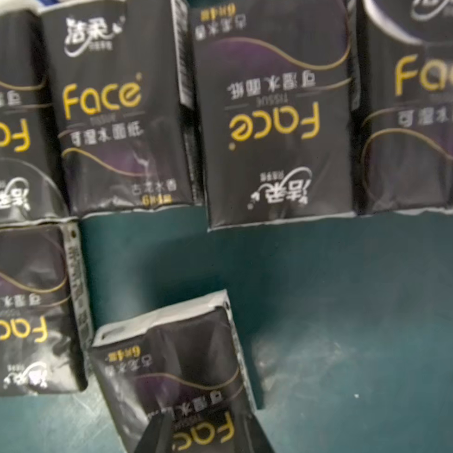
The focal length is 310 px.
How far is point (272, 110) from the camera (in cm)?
9.3
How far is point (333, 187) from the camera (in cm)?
9.6
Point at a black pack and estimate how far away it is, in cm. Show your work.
Position in the image: (270, 40)
Edge pixels: (200, 112), (349, 99)
Apparent span = sqrt((349 - 200)^2 + (112 - 99)^2) = 150 px
Real span ≈ 4.4 cm
Depth = focal length * real span / apparent span = 310 * 4.4 / 150 = 9.1 cm
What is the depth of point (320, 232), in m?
0.12
